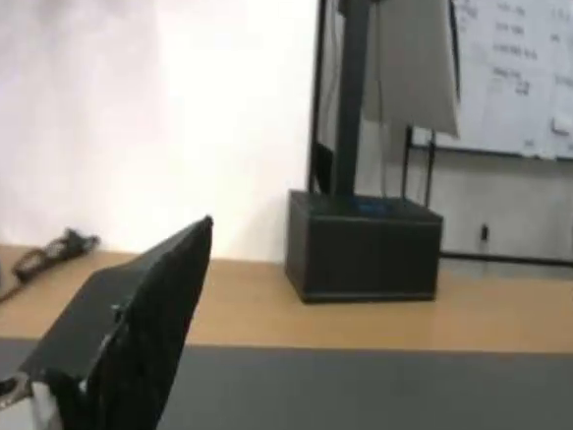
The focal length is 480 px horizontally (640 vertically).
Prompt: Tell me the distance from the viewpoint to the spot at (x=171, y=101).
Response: 74.5 cm

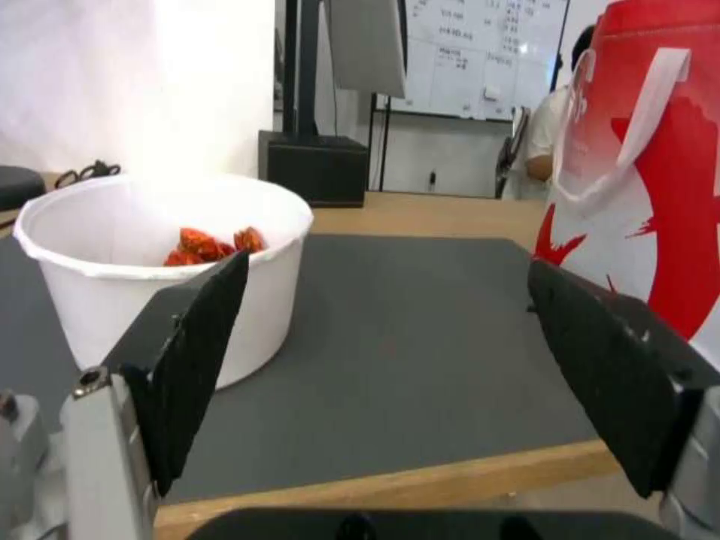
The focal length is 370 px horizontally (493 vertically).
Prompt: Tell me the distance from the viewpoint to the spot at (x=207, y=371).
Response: 10.0 cm

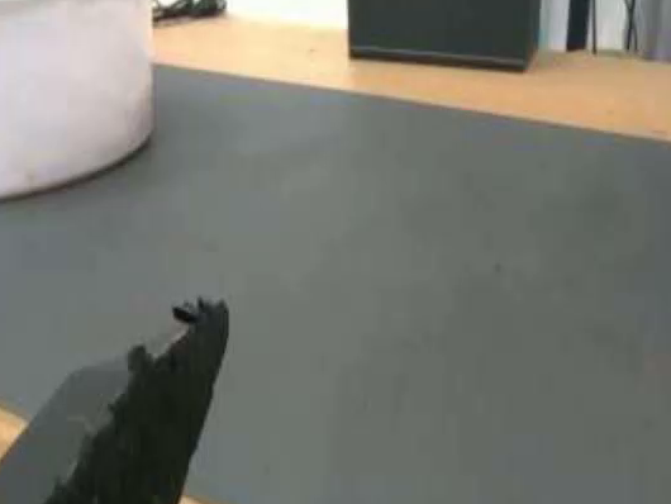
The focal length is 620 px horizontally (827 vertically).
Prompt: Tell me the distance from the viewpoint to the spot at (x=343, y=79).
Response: 66.4 cm

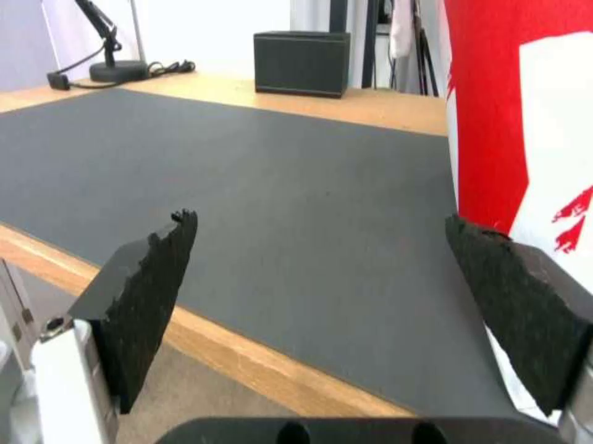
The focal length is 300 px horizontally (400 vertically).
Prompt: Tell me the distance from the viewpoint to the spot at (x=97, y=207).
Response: 31.9 cm

